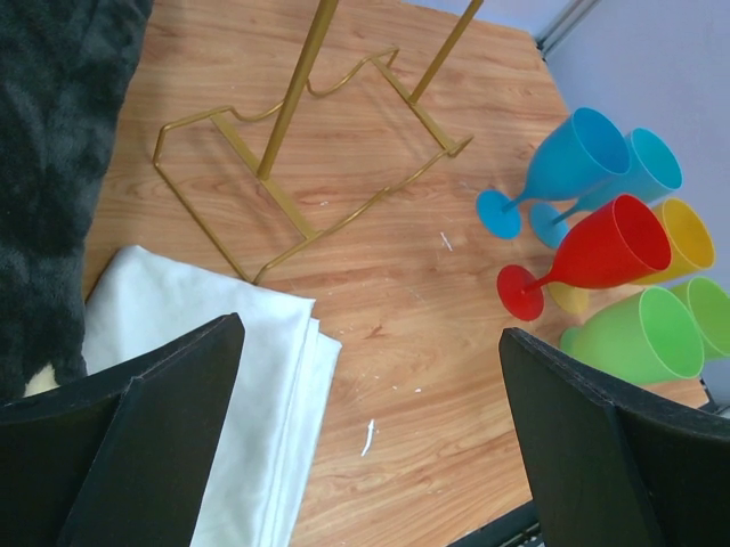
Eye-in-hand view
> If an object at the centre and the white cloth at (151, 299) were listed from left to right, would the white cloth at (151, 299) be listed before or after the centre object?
Before.
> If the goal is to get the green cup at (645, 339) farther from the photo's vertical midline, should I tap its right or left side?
Left.
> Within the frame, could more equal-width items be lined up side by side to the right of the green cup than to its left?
No.
